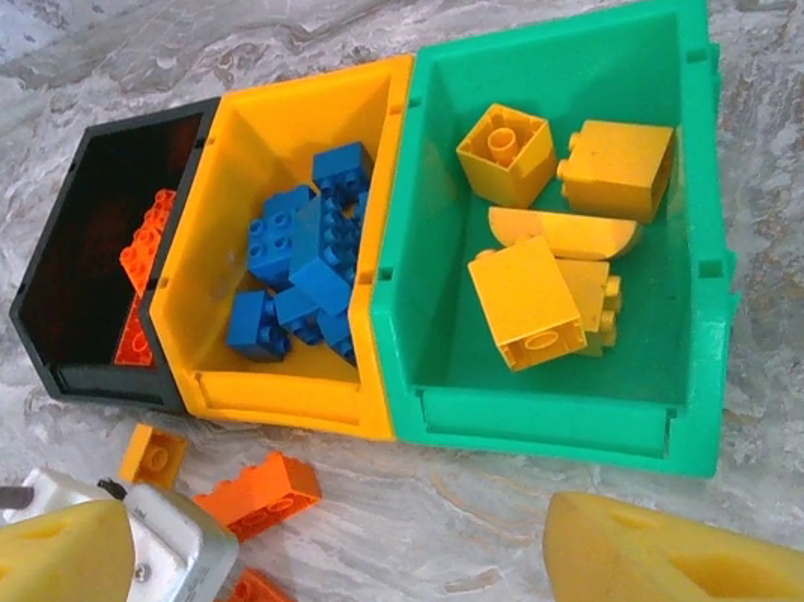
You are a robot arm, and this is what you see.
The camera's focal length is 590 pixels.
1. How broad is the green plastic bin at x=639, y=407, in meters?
0.121 m
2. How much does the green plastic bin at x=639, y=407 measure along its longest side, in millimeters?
184 mm
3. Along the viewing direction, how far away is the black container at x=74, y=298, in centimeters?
38.1 cm
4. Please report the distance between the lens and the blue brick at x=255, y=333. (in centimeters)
31.5 cm
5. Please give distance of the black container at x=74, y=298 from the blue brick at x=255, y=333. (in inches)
5.7 in
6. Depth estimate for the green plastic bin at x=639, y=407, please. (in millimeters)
207 mm
